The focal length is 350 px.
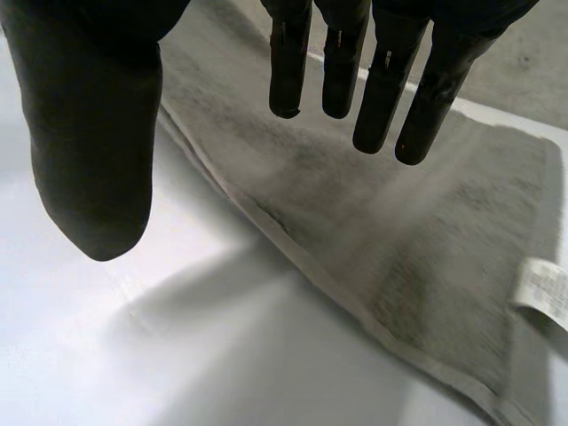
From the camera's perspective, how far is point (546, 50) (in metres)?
0.502

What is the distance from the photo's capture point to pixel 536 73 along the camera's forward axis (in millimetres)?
518

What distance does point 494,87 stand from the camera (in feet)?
1.817

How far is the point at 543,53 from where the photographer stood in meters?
0.505

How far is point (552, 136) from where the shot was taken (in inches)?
19.58

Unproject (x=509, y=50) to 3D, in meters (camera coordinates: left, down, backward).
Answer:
(-0.347, -0.243, -0.525)

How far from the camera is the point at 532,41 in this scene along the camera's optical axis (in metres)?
0.507

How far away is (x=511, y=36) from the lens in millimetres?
518

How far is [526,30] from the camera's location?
50.6 centimetres

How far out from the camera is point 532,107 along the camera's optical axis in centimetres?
53.6
